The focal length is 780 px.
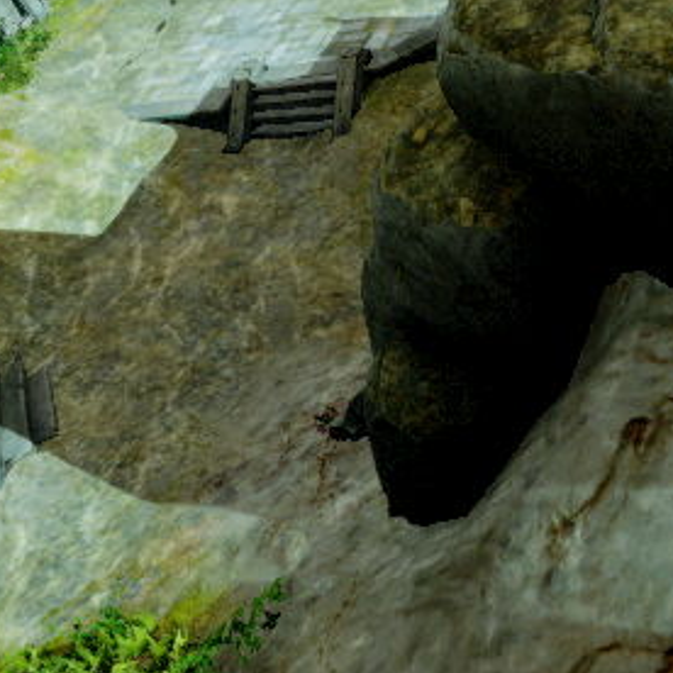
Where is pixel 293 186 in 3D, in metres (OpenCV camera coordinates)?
(-0.84, -3.35, 17.53)

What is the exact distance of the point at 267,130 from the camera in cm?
1930

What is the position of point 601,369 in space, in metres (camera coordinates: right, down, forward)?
(1.66, 0.20, 4.67)

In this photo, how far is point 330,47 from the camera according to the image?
19.7 m

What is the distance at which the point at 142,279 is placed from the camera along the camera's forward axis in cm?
1734

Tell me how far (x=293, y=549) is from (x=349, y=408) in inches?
103

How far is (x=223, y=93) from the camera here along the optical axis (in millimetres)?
19891

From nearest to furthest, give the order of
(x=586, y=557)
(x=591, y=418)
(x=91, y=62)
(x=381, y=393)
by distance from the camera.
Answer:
(x=586, y=557), (x=591, y=418), (x=381, y=393), (x=91, y=62)

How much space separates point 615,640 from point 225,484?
847 centimetres

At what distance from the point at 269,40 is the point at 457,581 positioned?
62.3 ft

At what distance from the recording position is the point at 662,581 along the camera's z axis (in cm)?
355

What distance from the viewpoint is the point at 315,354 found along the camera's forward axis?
14.0 metres

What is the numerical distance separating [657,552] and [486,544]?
4.92 ft

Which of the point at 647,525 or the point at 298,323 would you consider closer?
the point at 647,525

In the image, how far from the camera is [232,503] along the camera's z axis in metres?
10.8

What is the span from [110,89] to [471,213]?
20065 mm

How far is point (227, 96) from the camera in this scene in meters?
19.7

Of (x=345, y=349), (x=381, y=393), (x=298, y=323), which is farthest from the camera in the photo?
(x=298, y=323)

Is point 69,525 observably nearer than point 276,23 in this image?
Yes

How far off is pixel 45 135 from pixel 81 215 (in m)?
3.31

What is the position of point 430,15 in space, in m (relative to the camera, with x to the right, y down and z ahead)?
(2.40, -7.92, 18.97)

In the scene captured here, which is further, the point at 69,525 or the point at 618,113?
the point at 69,525

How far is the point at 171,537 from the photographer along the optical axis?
11.0m
